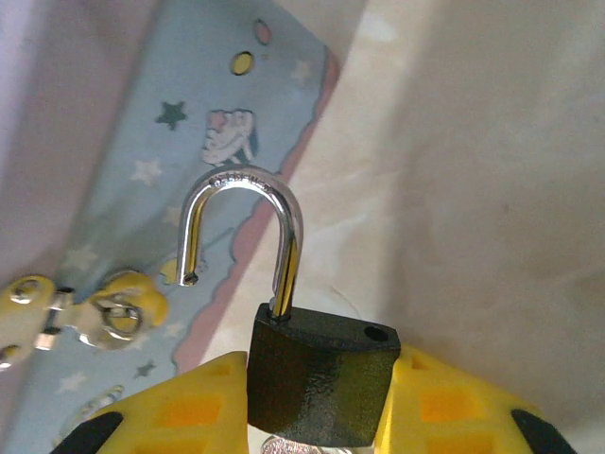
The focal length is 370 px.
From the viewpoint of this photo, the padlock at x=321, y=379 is 7.8 cm away.
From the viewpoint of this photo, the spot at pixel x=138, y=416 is 6.3 cm away.
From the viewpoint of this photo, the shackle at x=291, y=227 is 8.2 cm away.
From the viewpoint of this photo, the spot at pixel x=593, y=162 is 7.6 cm away.
